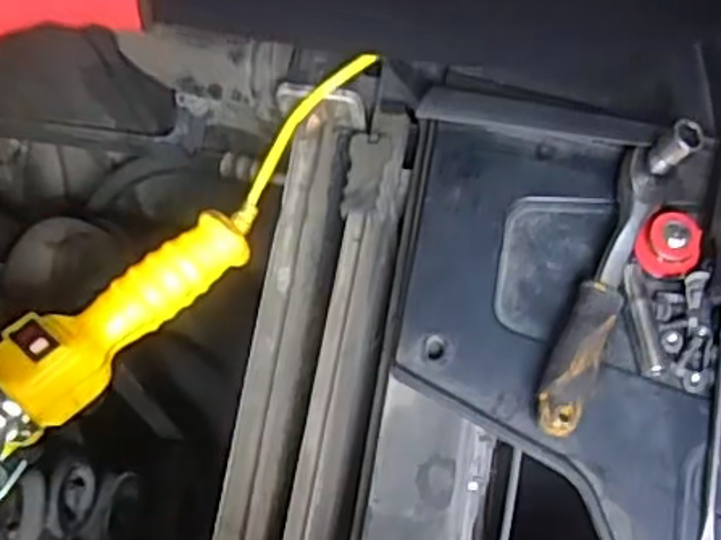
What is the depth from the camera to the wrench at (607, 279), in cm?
49.0
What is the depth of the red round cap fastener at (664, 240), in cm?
51.5
